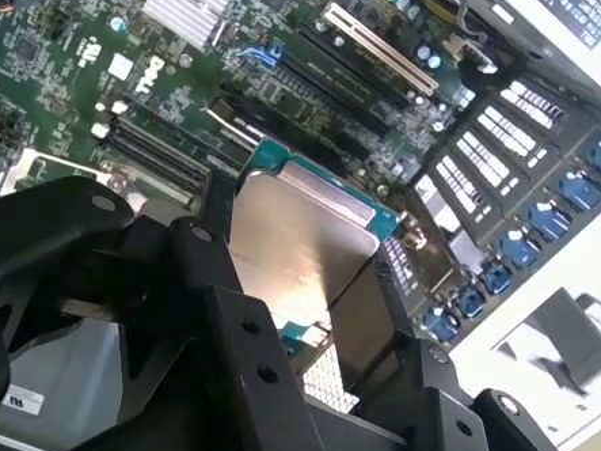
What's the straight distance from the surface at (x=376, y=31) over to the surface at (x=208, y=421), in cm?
Somewhere around 31.5 cm.
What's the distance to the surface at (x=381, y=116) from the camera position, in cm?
About 37.6 cm.
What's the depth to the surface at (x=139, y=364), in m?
It's 0.099 m away.
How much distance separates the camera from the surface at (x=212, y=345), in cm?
It's roughly 8.0 cm from the lens.
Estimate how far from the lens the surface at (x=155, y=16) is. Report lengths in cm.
33.3 cm, roughly.
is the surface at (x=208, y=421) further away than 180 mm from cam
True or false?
False.
